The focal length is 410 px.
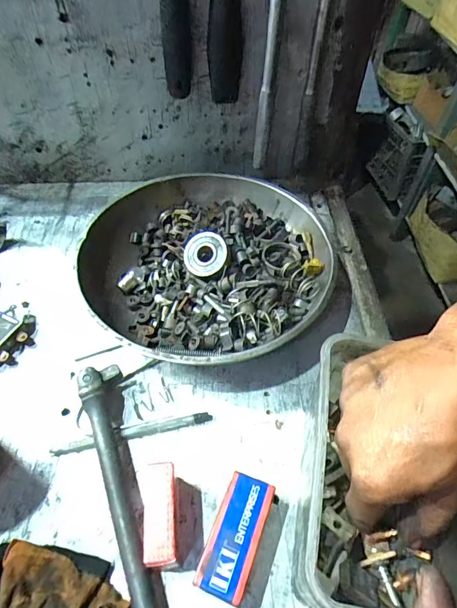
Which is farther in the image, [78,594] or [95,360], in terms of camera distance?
[95,360]

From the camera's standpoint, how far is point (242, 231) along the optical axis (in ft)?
1.45

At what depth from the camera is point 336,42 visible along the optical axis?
0.43 meters

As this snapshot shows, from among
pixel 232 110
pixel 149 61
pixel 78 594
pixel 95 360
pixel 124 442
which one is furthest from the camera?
pixel 232 110

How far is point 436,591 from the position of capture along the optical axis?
179mm

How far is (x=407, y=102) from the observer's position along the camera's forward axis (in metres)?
1.70

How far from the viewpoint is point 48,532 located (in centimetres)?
30.3

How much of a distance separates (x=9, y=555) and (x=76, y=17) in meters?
0.47

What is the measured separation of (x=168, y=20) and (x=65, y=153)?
211mm

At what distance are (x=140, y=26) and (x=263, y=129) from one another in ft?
0.52

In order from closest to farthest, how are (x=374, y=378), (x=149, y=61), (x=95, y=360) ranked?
1. (x=374, y=378)
2. (x=95, y=360)
3. (x=149, y=61)

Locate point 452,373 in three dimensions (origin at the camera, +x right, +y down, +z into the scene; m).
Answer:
(0.116, 0.036, 0.213)

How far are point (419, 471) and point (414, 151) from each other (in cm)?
175.5

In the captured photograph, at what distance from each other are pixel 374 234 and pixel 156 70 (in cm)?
181.2

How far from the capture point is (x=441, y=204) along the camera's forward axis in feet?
4.74

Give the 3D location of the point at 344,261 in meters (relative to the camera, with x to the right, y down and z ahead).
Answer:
(0.134, -0.048, 0.472)

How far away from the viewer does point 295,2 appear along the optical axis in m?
0.40

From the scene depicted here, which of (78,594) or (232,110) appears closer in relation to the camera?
(78,594)

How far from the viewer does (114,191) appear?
1.799ft

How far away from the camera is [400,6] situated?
1.74m

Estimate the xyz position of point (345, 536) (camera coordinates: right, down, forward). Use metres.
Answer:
(0.078, 0.155, 0.273)

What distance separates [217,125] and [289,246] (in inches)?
7.32

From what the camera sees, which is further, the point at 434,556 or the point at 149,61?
the point at 149,61
